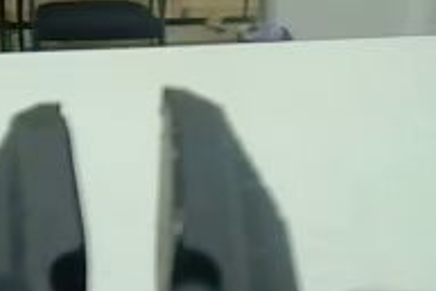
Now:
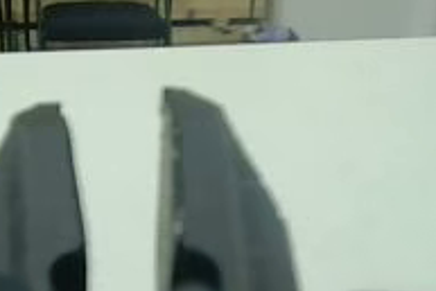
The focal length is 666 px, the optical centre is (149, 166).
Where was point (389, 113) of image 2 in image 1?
[382, 114]
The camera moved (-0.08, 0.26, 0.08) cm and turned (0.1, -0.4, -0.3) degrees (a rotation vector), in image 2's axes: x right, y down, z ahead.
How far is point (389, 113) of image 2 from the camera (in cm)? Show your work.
Match in image 1: (382, 114)
Lens distortion: small
Without the rotation = (382, 114) rotated by (-0.1, 0.4, 0.3) degrees = (387, 116)
Parallax in y = 116 − 113 = 3 px, too small to triangulate
Estimated depth ≈ 48.9 cm
